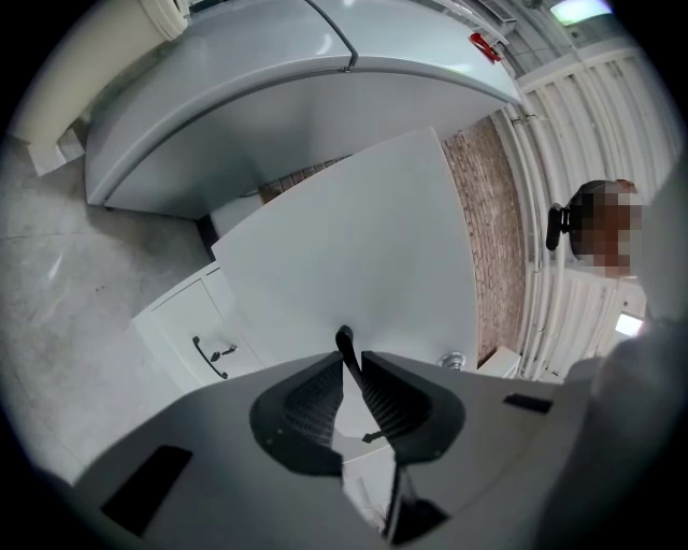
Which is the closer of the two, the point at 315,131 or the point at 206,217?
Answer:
The point at 315,131 is the nearer one.
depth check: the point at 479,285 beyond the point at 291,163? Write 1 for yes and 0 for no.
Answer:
1
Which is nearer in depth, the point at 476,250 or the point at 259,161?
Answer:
Should be the point at 259,161.
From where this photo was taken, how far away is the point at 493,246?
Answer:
It's about 107 centimeters away.
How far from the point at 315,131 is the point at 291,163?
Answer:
19 centimeters or so.
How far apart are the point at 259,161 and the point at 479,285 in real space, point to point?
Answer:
160 centimeters or so.
